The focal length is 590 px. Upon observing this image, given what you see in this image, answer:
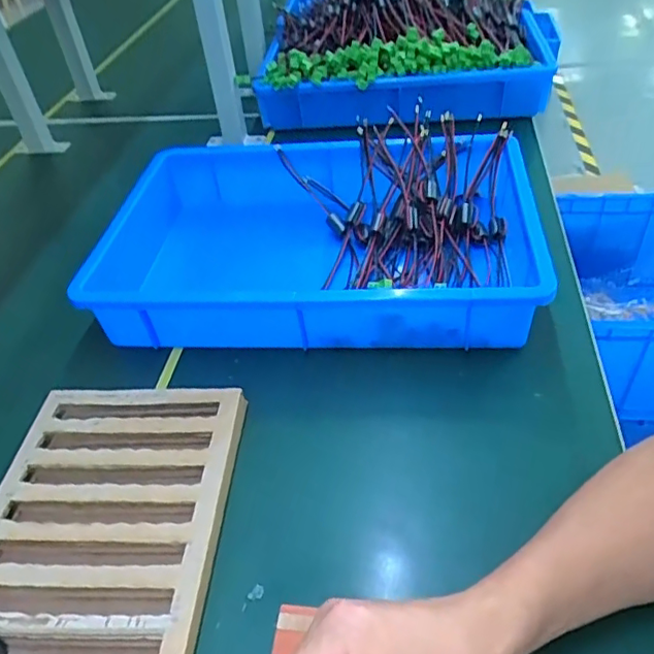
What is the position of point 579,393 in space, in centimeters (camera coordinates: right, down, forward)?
(22.4, 5.9, 52.3)

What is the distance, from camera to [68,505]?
1.450 feet

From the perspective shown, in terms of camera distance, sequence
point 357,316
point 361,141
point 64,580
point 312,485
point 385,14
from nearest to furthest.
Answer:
point 64,580
point 312,485
point 357,316
point 361,141
point 385,14

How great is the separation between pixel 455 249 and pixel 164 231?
304mm

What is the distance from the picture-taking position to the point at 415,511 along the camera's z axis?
17.28 inches

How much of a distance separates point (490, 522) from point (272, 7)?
2.602 ft

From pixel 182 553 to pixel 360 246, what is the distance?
0.355 m

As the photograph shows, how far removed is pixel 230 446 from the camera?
45.7cm

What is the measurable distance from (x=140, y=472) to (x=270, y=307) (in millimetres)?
168

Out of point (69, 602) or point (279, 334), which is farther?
point (279, 334)

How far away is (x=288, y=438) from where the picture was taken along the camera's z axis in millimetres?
487

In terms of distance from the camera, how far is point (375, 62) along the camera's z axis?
0.718 meters

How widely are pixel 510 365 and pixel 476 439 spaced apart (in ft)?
0.272

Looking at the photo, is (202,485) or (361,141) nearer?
(202,485)

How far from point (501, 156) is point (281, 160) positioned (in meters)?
0.240

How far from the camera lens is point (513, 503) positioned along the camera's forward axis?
1.522 ft

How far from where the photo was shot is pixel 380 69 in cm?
73.2

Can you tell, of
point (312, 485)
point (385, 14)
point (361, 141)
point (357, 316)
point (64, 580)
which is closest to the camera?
point (64, 580)

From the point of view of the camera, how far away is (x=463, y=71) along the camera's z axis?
0.724 m

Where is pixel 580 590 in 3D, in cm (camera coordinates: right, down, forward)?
(13.9, 14.4, 32.2)

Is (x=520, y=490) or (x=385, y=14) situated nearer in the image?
(x=520, y=490)

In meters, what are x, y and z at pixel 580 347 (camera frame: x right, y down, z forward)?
(0.231, 0.018, 0.537)

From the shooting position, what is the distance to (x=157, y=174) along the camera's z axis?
2.195 ft
